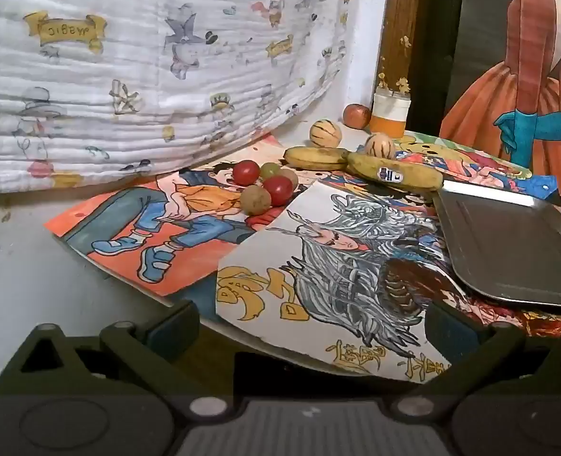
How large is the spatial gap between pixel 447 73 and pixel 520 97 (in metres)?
0.230

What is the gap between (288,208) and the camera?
1.113 ft

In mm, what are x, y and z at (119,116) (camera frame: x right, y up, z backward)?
(-138, 92, -267)

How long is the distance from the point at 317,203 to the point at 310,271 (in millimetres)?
124

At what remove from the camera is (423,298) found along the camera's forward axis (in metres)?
0.214

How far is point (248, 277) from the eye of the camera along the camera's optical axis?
22.7 cm

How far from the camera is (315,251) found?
0.272 metres

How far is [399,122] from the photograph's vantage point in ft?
2.332

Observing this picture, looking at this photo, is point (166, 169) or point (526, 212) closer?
point (166, 169)

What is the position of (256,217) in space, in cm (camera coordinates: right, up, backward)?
(-2.2, 1.0, -32.5)

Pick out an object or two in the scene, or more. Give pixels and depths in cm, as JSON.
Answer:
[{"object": "patterned cloth", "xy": [118, 30], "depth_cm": 23.2}, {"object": "small apple", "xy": [357, 116], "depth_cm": 76.5}, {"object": "empty metal tray", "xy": [524, 250], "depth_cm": 31.2}, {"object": "jar", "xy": [391, 115], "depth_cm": 70.0}]

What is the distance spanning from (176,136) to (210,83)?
69 millimetres

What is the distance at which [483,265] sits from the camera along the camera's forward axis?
28.0 centimetres

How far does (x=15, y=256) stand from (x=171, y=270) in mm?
140

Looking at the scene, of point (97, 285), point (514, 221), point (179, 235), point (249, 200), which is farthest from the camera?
point (514, 221)

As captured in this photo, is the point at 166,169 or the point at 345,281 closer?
the point at 345,281

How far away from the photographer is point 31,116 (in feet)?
0.663

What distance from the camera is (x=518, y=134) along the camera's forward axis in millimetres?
838
